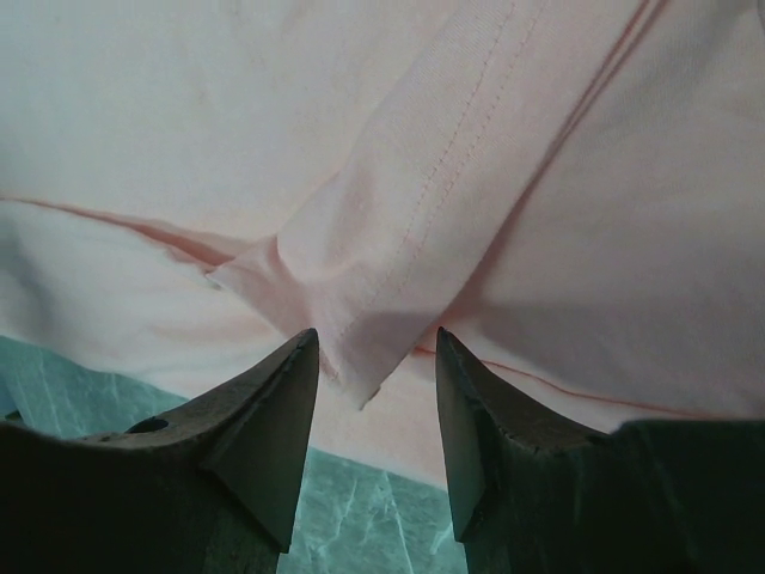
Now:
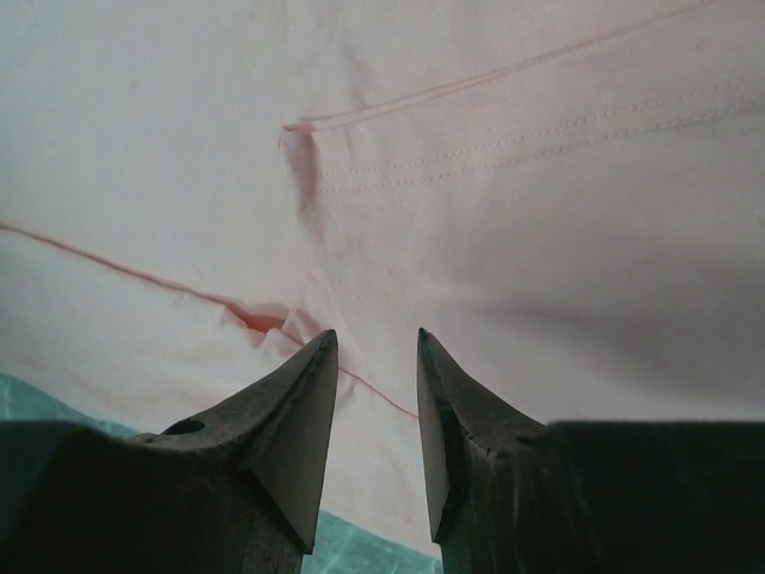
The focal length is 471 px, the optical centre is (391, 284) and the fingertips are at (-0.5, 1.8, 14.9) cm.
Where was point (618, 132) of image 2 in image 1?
out of view
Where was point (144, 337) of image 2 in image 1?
[112, 280]
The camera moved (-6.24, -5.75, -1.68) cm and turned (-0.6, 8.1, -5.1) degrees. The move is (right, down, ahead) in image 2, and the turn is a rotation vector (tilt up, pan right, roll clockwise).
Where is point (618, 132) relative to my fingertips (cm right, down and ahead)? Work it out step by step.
Same point in image 1: out of view, so can't triangulate
Estimated depth: about 14.0 cm
Right of the camera = (x - centre x) * depth / focal length = (618 - 391) * 14.0 / 471 = 6.7 cm
Down from the camera = (y - centre y) * depth / focal length = (132 - 284) * 14.0 / 471 = -4.5 cm
From the fingertips = (right, down, depth) - fingertips = (6.7, -4.5, 14.0) - (-0.5, 1.8, 14.9) = (7.2, -6.3, -0.9) cm
Is that point where the fingertips would close? no
